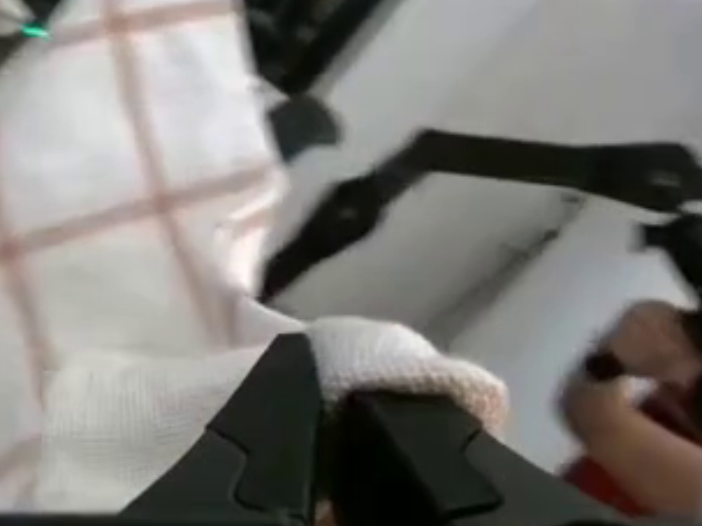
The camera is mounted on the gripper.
From the camera's viewpoint, the closer of pixel column 591, row 119 and pixel column 304, row 351 is pixel column 304, row 351.
As far as I can tell, pixel column 578, row 93 is 2.78 m from the camera.
As the crow flies, pixel column 591, row 119 to pixel column 654, row 47 is 0.31 m.
